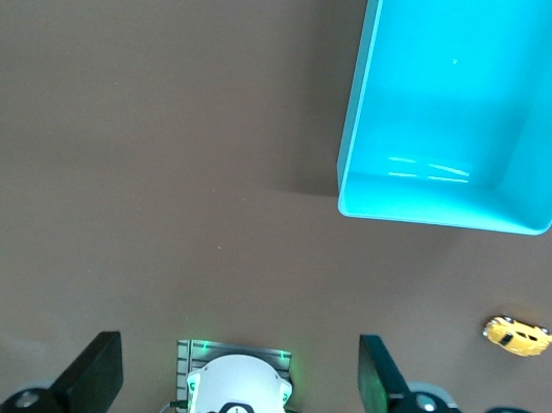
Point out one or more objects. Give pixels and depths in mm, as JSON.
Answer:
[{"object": "bin", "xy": [363, 143], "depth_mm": 516}, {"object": "car", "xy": [519, 336], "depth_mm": 642}]

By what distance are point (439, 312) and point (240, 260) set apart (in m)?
0.332

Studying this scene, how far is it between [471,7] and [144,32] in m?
0.368

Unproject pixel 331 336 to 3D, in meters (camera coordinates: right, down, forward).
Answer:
(0.093, 0.218, 0.684)

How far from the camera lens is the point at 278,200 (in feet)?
1.836

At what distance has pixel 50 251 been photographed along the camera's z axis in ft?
2.000

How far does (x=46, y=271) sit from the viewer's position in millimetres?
629

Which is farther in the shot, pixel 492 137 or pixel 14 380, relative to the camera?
pixel 14 380

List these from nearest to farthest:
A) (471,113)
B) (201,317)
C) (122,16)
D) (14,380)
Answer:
(122,16)
(471,113)
(201,317)
(14,380)

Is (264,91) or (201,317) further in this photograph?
(201,317)

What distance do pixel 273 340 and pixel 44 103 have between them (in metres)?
0.498

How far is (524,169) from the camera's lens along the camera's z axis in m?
0.495

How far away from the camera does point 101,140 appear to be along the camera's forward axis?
520 mm

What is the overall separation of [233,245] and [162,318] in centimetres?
19.5

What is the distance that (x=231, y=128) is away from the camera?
51.0 centimetres

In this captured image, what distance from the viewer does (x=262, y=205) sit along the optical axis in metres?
0.564

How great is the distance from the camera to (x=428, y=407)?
4.06 inches

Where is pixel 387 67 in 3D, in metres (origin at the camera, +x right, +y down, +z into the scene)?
(0.131, -0.164, 0.471)
